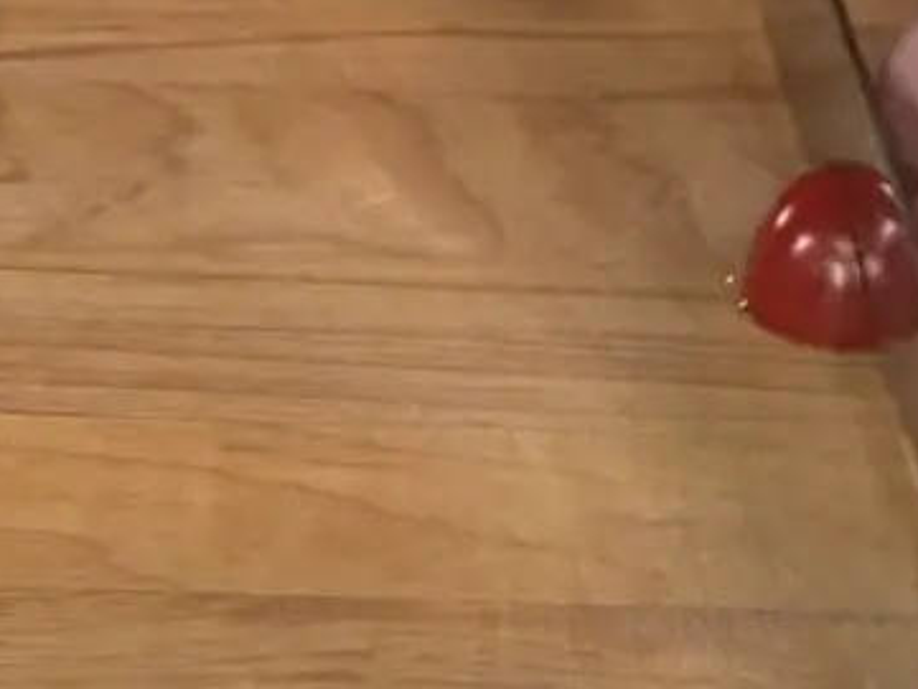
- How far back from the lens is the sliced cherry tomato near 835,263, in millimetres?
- About 552 millimeters.
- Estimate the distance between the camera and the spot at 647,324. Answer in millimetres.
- About 563 millimeters.
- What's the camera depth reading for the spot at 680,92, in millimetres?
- About 576 millimeters.
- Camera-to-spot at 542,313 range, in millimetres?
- About 562 millimeters.
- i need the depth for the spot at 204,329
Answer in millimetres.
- About 559 millimeters.
